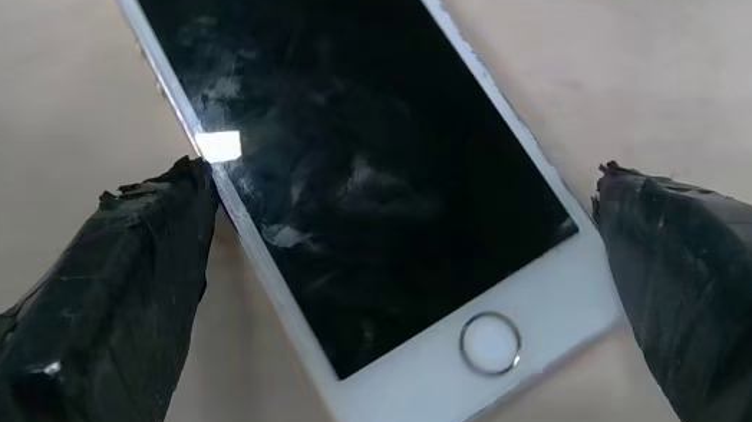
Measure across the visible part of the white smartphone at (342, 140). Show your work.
Physical size ≈ 5.6 cm
Edge pixels: (225, 206), (481, 64)
Size in pixels = √((481 − 225)² + (206 − 64)²) = 293 px
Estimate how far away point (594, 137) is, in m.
0.120
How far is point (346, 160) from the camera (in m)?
0.102
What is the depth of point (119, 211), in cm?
7.7
